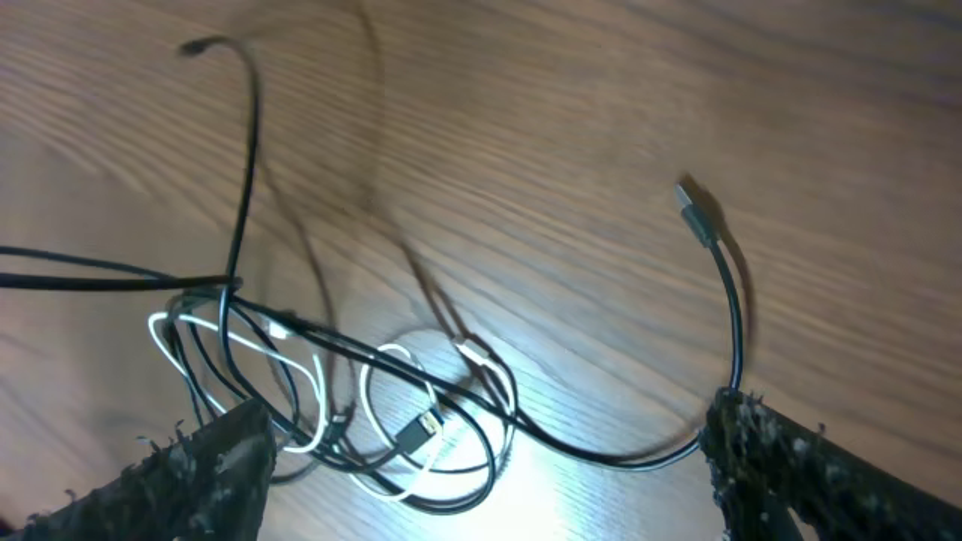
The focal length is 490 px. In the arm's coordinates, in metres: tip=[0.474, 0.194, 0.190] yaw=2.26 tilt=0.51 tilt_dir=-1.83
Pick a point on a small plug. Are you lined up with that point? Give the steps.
Small plug: at (696, 218)
Going straight down, the gripper lands at: (584, 321)
Offset right in the picture ≈ 0.058 m
Offset up in the picture ≈ 0.057 m
Picture right, in the arm's axes = (cos(yaw), sin(yaw)) = (cos(2.26), sin(2.26)) = (-0.636, 0.772)
Picture up, in the arm's axes = (-sin(yaw), cos(yaw)) = (-0.772, -0.636)
Move = offset right × picture right + offset up × picture up = 0.058 × (-0.636, 0.772) + 0.057 × (-0.772, -0.636) = (-0.081, 0.009) m
New position = tip + move = (0.474, 0.194) + (-0.081, 0.009) = (0.393, 0.203) m
Length of the move = √((-0.081)² + 0.009²) = 0.081 m
Lined up (within 0.02 m)? 0.081 ≥ 0.02, so no
